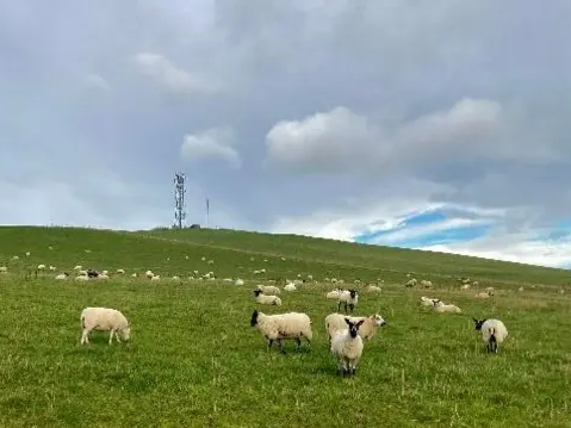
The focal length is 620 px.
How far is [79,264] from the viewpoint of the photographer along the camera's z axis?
2467 inches

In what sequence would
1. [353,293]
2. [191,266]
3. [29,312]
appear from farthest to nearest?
[191,266] > [353,293] > [29,312]

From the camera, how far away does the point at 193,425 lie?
12.3 metres

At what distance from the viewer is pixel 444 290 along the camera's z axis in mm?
53548

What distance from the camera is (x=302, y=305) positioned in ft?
110

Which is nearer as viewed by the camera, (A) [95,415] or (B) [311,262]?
(A) [95,415]

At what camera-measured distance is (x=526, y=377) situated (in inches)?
688

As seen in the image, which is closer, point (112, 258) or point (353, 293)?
point (353, 293)

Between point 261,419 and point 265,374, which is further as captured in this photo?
point 265,374

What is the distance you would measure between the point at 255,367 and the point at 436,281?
54.7 m

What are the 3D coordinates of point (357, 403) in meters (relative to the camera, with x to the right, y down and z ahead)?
(1.61, 4.30, 14.09)

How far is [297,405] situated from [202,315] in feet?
44.6

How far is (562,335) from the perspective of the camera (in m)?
27.3

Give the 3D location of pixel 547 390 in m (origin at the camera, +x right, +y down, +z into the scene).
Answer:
(6.78, 4.58, 16.41)

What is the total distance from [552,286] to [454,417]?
217ft

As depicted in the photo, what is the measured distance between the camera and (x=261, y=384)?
1554 centimetres

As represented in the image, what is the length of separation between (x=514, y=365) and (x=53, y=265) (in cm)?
5032

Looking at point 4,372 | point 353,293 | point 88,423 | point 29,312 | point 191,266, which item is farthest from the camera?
point 191,266

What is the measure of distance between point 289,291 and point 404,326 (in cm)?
1521

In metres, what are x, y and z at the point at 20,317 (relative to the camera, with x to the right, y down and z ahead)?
(-10.50, 4.12, 23.94)

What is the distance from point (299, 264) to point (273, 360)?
60.0 meters

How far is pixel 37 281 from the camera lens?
37828mm

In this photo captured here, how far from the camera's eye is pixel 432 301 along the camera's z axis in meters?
36.5
